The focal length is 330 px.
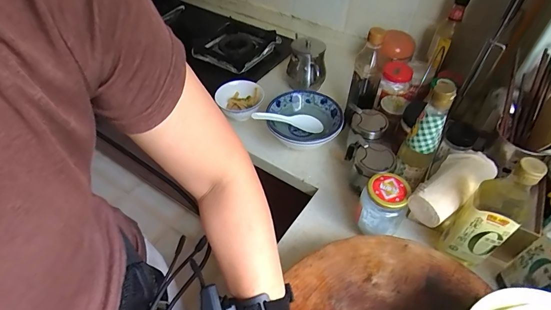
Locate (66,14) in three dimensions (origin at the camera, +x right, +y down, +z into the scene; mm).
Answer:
(-116, -78, 186)

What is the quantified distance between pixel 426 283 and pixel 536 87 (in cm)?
39.9

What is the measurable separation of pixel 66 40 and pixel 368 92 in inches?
29.37

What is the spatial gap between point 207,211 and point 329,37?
0.91 meters

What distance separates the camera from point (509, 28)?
2.777 ft

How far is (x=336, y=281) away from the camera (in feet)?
1.60

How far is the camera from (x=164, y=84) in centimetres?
25.6

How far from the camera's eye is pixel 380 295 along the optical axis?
47.4 centimetres

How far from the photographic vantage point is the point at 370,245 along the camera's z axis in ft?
1.75

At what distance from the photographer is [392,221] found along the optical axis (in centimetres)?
58.1

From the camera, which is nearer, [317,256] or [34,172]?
[34,172]

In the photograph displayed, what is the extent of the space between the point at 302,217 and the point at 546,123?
1.545 feet

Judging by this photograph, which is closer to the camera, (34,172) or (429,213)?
(34,172)

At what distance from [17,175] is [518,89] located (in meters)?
0.75

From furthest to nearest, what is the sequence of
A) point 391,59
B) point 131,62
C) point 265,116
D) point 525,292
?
point 391,59
point 265,116
point 525,292
point 131,62

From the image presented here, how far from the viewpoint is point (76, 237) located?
0.801ft

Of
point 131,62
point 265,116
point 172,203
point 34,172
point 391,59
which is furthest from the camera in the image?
point 172,203

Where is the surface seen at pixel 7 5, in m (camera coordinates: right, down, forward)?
(-0.135, -0.075, 0.168)

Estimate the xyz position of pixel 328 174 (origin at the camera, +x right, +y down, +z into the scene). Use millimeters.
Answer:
(119, 44, 749)

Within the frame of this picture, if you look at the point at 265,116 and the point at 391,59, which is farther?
the point at 391,59

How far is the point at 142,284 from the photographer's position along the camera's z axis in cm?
42.2

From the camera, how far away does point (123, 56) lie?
0.22 m

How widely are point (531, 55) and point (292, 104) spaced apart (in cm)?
46.9
